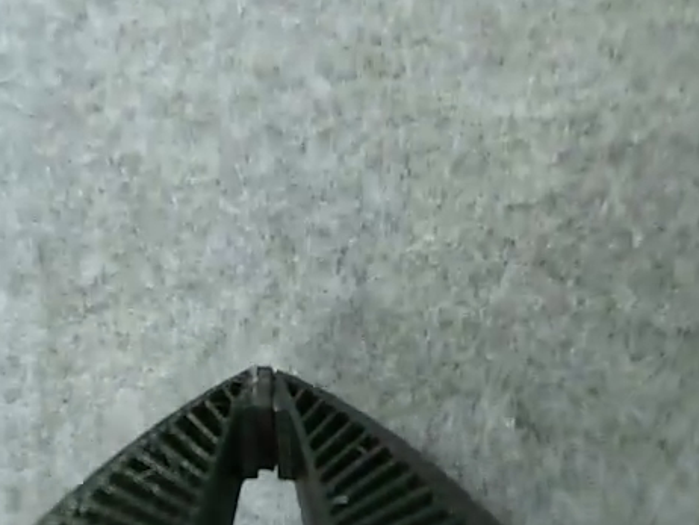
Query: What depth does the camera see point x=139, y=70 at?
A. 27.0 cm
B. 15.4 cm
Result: B. 15.4 cm
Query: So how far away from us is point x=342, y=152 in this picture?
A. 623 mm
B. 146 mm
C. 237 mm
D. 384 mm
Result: B. 146 mm
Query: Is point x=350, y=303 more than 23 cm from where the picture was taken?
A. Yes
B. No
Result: B. No
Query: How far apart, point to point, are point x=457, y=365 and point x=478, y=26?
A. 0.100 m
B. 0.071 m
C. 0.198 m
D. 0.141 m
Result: B. 0.071 m
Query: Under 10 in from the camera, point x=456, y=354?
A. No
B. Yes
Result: B. Yes
